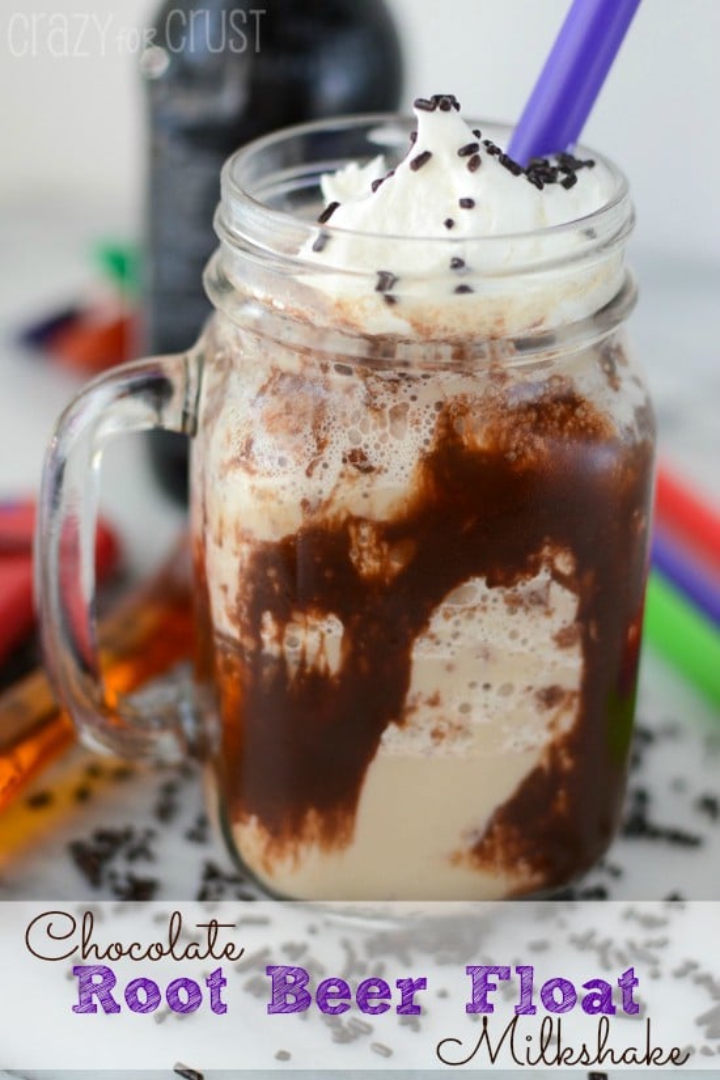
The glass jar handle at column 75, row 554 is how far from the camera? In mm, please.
414 mm
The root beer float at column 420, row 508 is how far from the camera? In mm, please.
367 mm
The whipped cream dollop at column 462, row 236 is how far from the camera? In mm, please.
366 mm
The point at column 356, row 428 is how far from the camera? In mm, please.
368 mm
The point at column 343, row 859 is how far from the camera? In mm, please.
398 mm
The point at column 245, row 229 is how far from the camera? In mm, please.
378 mm
